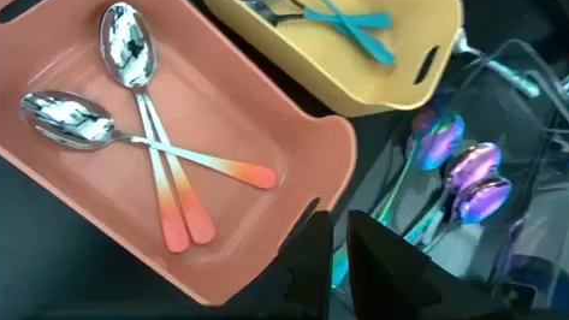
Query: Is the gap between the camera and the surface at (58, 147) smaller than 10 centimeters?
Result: no
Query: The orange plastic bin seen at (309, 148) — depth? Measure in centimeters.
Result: 28.9
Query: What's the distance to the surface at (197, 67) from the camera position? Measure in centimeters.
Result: 29.7
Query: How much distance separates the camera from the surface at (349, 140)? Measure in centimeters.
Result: 25.6
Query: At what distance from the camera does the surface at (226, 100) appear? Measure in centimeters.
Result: 30.5
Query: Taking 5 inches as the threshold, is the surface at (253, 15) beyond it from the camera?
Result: yes
